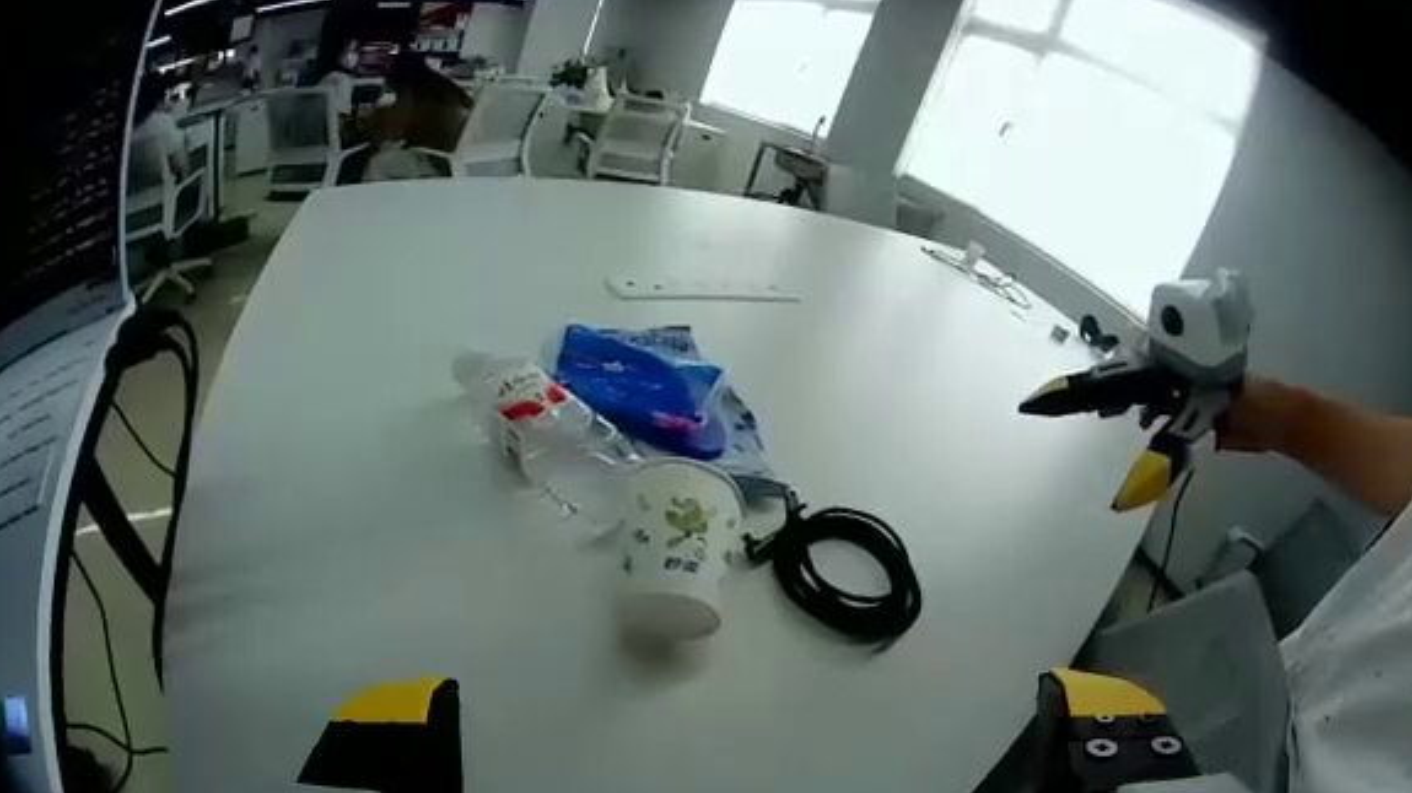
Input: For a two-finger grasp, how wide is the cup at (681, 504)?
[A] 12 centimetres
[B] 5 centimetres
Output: B
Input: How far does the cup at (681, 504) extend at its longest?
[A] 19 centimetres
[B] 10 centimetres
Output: B
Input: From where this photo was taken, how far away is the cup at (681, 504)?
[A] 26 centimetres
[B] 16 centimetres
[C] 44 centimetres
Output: A
